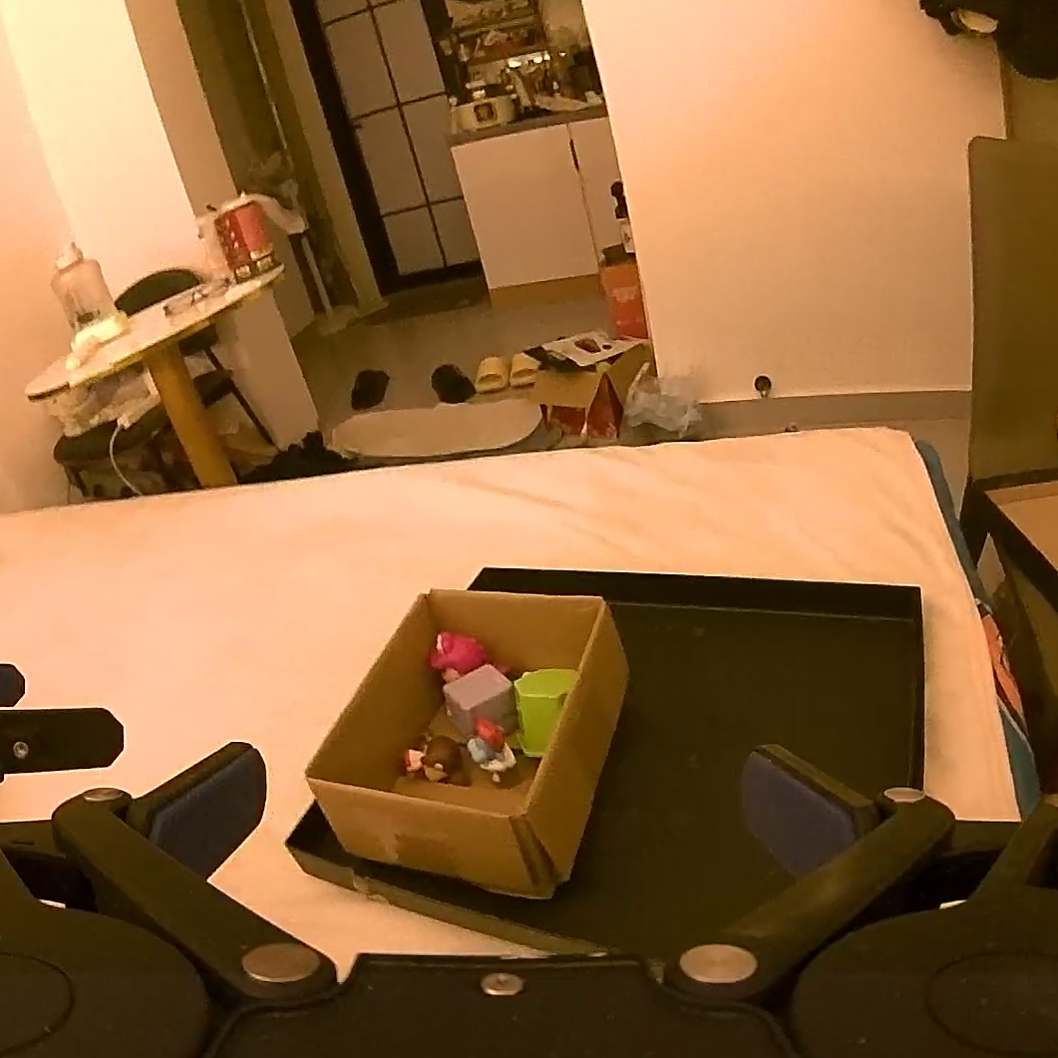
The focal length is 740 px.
the box seen at (442, 831) measured width: 7 inches
estimated 3D distance, the round table seen at (163, 332) to the tray seen at (761, 671): 42 inches
